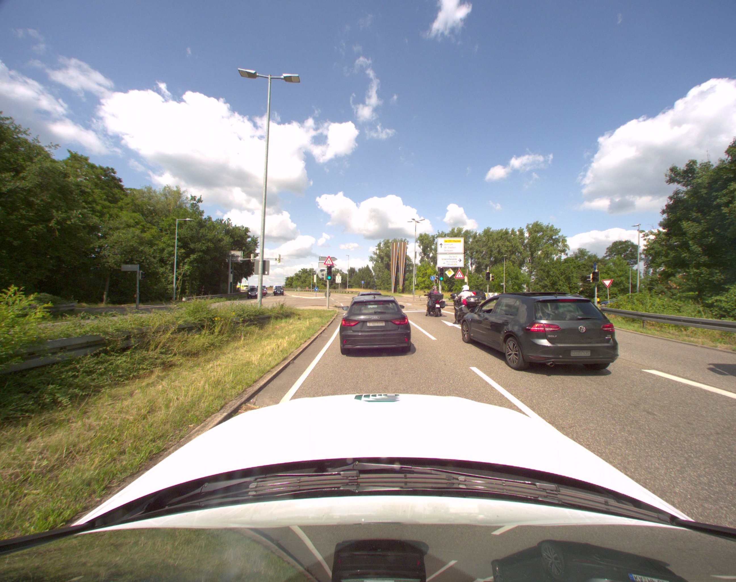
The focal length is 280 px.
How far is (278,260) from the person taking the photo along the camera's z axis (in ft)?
128

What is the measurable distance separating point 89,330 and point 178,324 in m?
1.91

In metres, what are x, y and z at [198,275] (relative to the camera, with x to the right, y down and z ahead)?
(-22.90, -1.84, 36.12)

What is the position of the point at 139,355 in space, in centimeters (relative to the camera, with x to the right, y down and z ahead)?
(-374, 105, 441)

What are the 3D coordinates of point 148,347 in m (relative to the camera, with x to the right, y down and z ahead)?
(-3.95, 1.01, 4.84)

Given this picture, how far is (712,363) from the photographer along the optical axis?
593 centimetres

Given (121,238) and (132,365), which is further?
(121,238)

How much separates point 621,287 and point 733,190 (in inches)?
2535

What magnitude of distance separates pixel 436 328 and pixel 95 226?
28439 millimetres

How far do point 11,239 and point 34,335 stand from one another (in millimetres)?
16945

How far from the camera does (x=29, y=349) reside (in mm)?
3029

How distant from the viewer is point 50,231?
1457cm

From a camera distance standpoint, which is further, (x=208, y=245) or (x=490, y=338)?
(x=208, y=245)

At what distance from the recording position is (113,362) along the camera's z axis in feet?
13.2

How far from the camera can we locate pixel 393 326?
641cm

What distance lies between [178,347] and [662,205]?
32.4 m

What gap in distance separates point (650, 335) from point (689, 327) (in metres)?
1.49

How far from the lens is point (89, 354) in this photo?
12.9 ft

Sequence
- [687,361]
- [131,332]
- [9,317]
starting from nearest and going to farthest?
[9,317]
[131,332]
[687,361]

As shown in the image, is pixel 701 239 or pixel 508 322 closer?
pixel 508 322

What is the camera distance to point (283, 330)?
9377 millimetres

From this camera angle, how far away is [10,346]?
2.92 m

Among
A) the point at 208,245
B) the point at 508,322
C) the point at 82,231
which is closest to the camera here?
the point at 508,322
